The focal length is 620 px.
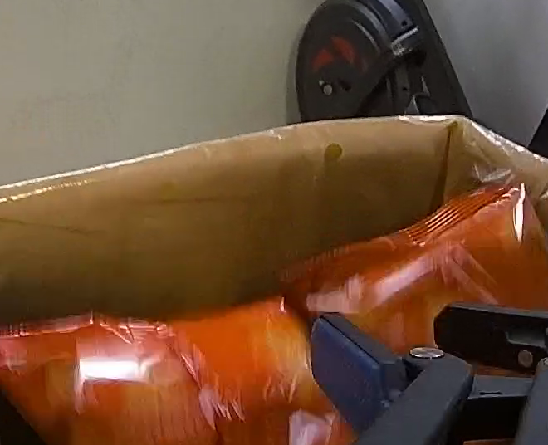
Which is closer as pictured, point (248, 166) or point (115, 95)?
point (248, 166)

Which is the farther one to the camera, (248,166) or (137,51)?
(137,51)

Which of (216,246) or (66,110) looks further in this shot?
(66,110)

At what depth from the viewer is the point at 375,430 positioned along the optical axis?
0.080 metres

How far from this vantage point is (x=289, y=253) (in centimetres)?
31.0

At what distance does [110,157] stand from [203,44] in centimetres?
38.3

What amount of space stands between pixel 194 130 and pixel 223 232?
139.2 centimetres

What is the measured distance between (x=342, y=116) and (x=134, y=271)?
1.158 meters

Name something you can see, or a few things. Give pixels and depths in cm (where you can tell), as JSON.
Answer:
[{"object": "cardboard box", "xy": [160, 212], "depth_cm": 27.3}, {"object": "exercise bike", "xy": [409, 29], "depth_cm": 120.2}, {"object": "orange bag", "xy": [160, 403]}]

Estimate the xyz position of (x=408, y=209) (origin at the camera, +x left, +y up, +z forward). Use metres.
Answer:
(-0.074, 0.006, 0.333)

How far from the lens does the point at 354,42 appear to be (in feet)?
4.418

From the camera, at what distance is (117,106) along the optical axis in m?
1.504

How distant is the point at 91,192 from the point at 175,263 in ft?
0.175

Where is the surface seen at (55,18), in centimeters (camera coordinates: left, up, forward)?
(49.6, 47.2, 130.6)

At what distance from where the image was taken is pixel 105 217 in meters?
0.262

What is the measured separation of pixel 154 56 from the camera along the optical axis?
4.853 ft

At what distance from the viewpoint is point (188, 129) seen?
1.634 metres

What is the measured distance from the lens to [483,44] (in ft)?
4.372
